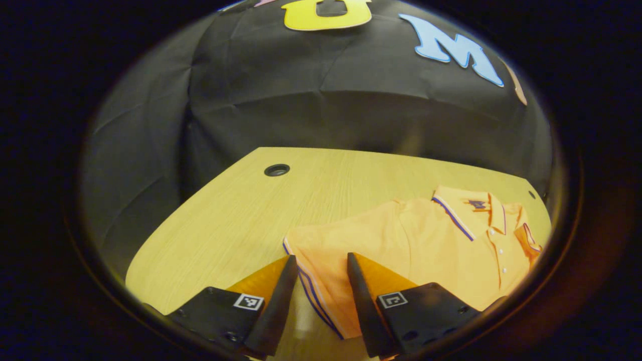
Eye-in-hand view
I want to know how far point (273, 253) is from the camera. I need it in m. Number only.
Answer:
0.164
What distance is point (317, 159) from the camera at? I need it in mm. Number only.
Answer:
398
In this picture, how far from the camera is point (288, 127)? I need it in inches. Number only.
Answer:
20.1
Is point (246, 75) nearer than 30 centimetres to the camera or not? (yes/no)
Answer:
no
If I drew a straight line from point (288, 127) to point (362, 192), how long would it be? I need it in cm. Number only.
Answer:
38.4
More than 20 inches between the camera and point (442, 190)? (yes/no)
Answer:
no
